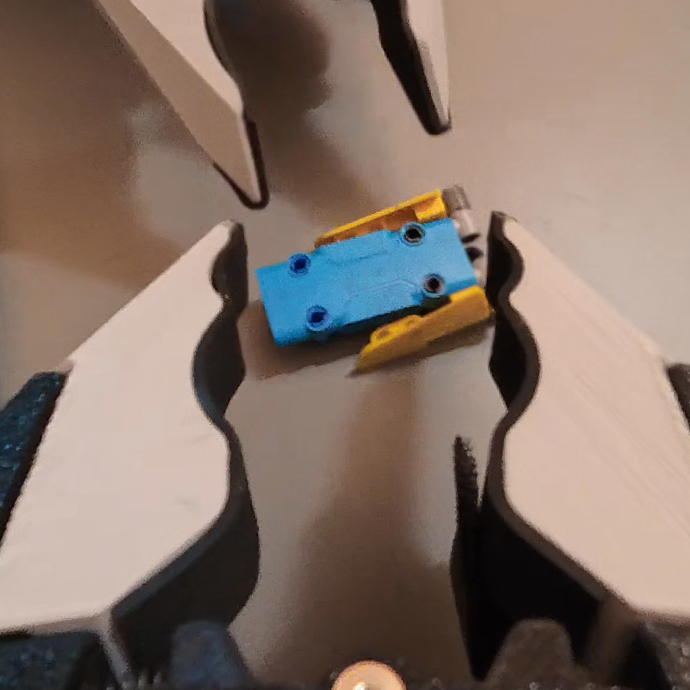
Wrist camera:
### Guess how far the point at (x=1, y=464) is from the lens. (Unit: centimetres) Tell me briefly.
Looks like 8.1 cm.

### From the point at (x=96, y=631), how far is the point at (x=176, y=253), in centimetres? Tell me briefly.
Estimated: 14.2 cm.

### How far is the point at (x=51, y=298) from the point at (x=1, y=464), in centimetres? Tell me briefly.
Around 11.9 cm, point to point.

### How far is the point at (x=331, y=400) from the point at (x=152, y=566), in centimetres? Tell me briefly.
roughly 10.9 cm

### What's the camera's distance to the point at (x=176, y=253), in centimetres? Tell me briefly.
About 19.3 cm.

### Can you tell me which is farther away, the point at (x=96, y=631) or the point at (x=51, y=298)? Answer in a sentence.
That would be the point at (x=51, y=298).

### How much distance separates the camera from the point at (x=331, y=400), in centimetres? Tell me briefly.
Looks like 17.7 cm.

